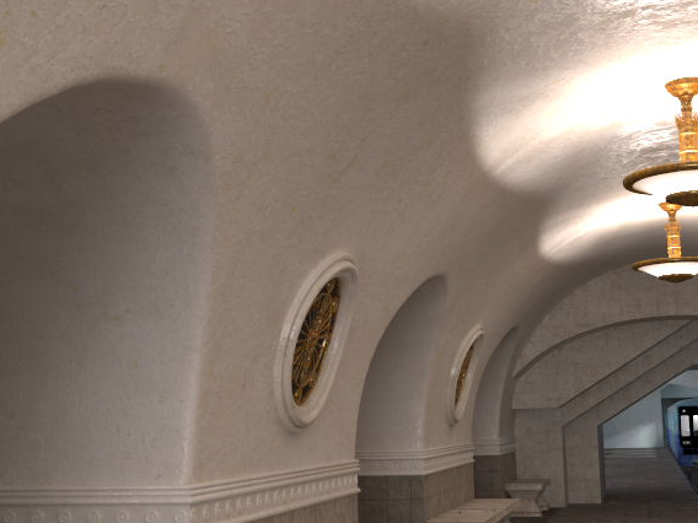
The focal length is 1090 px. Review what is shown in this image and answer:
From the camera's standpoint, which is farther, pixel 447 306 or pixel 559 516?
pixel 559 516

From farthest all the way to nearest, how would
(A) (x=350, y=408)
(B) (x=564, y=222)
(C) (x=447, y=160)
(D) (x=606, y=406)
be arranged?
(D) (x=606, y=406)
(B) (x=564, y=222)
(A) (x=350, y=408)
(C) (x=447, y=160)

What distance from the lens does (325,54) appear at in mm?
5198

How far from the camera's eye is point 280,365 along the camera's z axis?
22.0 ft

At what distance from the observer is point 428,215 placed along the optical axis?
332 inches

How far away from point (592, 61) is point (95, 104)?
3.97 m

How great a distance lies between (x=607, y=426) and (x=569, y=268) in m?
40.2

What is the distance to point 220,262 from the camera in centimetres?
552

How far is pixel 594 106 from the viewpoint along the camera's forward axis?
8374 mm

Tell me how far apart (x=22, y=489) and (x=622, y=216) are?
913 cm

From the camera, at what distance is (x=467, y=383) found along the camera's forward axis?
13407 mm

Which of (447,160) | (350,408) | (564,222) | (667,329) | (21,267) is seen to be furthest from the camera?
(667,329)

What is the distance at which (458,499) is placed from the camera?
13226mm

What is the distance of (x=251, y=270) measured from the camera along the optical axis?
5933 millimetres

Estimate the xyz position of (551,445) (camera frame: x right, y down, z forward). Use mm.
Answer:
(3531, 3205, 18956)

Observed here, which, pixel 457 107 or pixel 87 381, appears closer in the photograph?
pixel 87 381

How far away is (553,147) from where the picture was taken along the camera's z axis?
911 centimetres

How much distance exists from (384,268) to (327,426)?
1261 mm

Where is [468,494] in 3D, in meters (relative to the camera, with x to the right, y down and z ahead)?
(1.54, 2.98, 13.95)

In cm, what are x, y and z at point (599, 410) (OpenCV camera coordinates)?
(453, 270, 1962)

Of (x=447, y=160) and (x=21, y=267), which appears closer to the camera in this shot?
(x=21, y=267)

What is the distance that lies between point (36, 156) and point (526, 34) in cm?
301

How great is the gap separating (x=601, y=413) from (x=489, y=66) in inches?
551
